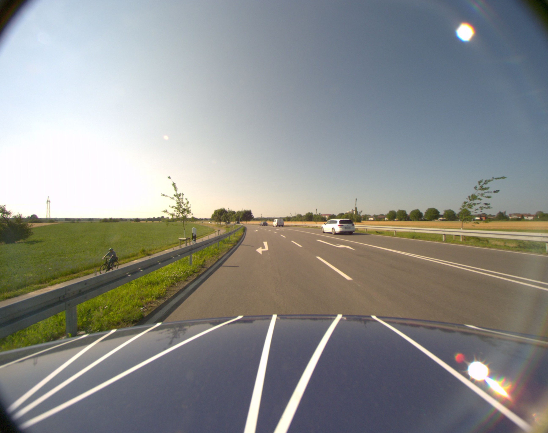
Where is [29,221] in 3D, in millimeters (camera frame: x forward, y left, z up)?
(34720, 44313, -558)

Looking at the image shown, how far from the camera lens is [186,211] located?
14322mm

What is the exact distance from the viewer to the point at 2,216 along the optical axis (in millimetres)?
32752

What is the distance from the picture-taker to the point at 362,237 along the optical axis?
15.5 metres

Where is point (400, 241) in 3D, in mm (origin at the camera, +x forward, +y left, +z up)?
(12401, -8087, -1505)

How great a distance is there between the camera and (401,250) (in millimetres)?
9340

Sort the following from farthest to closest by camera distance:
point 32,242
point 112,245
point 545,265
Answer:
point 32,242 → point 112,245 → point 545,265

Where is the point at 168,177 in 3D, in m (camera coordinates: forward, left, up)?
(13.09, 7.23, 2.78)

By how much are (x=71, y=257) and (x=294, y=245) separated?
22729 mm

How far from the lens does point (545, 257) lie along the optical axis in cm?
699

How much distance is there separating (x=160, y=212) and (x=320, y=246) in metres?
11.0

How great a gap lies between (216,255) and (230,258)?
2.63 feet

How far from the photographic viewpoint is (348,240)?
13698 mm

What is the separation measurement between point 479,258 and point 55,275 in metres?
22.3

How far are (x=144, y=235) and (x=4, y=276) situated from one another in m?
33.8

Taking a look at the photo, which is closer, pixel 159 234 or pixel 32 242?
pixel 32 242

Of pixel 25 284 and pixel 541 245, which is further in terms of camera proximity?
pixel 25 284

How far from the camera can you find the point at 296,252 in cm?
940

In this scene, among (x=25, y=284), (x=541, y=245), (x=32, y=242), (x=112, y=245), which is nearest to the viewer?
(x=541, y=245)

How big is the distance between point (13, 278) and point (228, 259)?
1439cm

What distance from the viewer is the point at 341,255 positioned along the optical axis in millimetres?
8589

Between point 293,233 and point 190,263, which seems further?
point 293,233

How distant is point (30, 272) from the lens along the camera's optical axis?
12.9 meters
